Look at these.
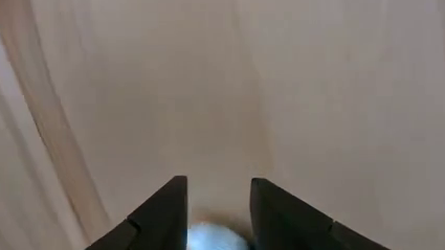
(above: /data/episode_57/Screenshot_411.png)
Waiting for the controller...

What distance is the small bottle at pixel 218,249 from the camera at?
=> Close to 0.144 m.
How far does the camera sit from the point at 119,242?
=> Approximately 0.062 m.
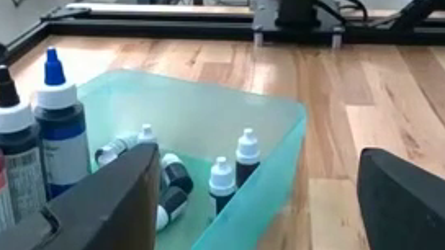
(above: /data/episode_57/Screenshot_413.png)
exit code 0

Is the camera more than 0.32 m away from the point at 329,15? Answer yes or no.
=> Yes
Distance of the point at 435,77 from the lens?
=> 0.623 m.
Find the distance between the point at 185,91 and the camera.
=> Close to 0.443 m.
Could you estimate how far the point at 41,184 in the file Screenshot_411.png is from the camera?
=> About 0.130 m from the camera.
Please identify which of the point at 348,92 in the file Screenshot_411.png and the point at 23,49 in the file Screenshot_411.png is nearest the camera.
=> Pretty sure it's the point at 23,49 in the file Screenshot_411.png.
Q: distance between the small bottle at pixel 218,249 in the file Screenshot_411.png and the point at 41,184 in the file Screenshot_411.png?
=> About 0.078 m apart.
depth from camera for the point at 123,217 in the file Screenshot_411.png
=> Somewhere near 0.140 m.
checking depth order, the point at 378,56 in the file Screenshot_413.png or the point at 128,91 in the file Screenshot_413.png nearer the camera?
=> Looks like the point at 128,91 in the file Screenshot_413.png.
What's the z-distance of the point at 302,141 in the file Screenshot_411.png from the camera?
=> Approximately 0.156 m.
